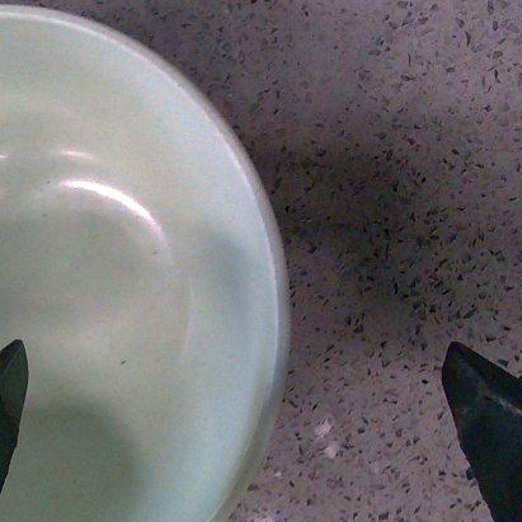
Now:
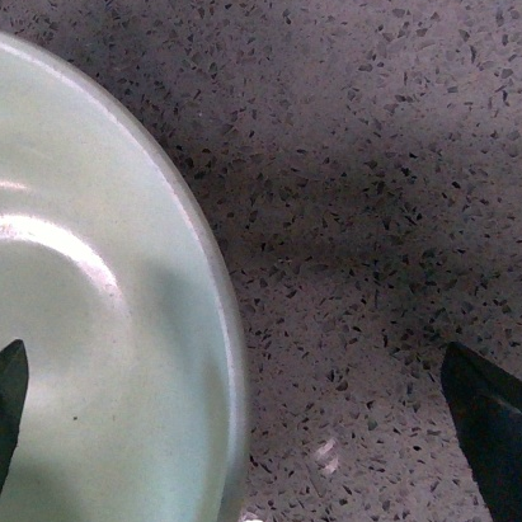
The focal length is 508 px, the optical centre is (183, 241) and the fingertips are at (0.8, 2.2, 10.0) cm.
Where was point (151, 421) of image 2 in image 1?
[194, 360]
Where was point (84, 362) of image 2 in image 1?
[130, 313]
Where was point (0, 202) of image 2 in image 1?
[64, 171]
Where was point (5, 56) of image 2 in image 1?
[83, 37]
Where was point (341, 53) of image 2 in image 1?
[352, 40]
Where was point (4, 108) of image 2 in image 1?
[73, 87]
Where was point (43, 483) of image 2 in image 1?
[95, 418]
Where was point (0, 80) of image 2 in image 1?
[75, 58]
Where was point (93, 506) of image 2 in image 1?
[142, 435]
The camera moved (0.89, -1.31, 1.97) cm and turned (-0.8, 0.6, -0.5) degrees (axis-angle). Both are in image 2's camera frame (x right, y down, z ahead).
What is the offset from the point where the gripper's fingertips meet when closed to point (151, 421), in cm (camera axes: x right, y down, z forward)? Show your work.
Match in image 1: (194, 360)
Lens distortion: small
With the camera's turn undone = (194, 360) rotated by (0.8, -0.6, 0.5) degrees = (188, 353)
Shift in y = 353 - 421 = -68 px
Pixels from centre = 353 - 241 = 112 px
Depth = (focal length * move down - pixels from centre * move ahead) / shift = (508 * (-1.31) - 112 * 1.97) / (-68) = (-665.48 - 220.64) / (-68) = -886.12 / (-68) = 13.0 cm
Right of the camera = (x - centre x) * depth / focal length = (151 - 183) * 13.0 / 508 = -0.8 cm
Down from the camera = (y - centre y) * depth / focal length = (421 - 241) * 13.0 / 508 = 4.6 cm
From the fingertips = (right, down, depth) - fingertips = (-0.8, 4.6, 13.0) - (0.8, 2.2, 10.0) = (-1.6, 2.4, 3.0) cm
Between the fingers? no
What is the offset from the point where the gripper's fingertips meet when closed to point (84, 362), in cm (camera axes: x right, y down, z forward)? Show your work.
Match in image 1: (130, 313)
Lens distortion: small
With the camera's turn undone = (130, 313) rotated by (0.8, -0.6, 0.5) degrees = (124, 305)
Shift in y = 305 - 362 = -57 px
Pixels from centre = 305 - 241 = 64 px
Depth = (focal length * move down - pixels from centre * move ahead) / shift = (508 * (-1.31) - 64 * 1.97) / (-57) = (-665.48 - 126.08) / (-57) = -791.56 / (-57) = 13.9 cm
Right of the camera = (x - centre x) * depth / focal length = (84 - 183) * 13.9 / 508 = -2.7 cm
Down from the camera = (y - centre y) * depth / focal length = (362 - 241) * 13.9 / 508 = 3.3 cm
From the fingertips = (right, down, depth) - fingertips = (-2.7, 3.3, 13.9) - (0.8, 2.2, 10.0) = (-3.5, 1.1, 3.9) cm
Between the fingers? no
